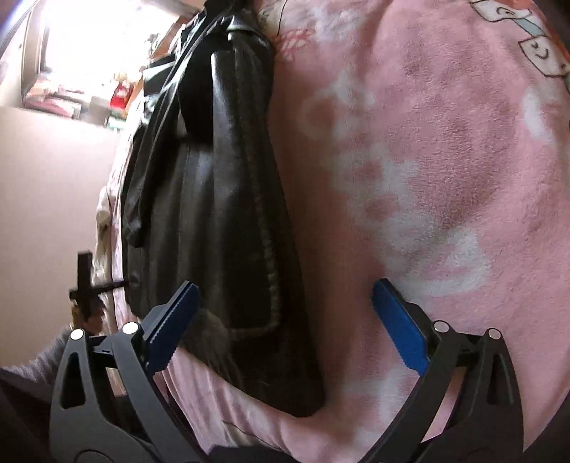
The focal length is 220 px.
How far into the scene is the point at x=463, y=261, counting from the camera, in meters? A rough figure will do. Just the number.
0.08
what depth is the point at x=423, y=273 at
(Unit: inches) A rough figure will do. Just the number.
4
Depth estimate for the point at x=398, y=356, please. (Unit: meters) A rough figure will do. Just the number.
0.09
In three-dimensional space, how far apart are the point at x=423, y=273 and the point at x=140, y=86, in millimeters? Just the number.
2214
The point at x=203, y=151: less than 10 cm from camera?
Nope
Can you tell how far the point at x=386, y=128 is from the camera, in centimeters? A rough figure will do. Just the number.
11
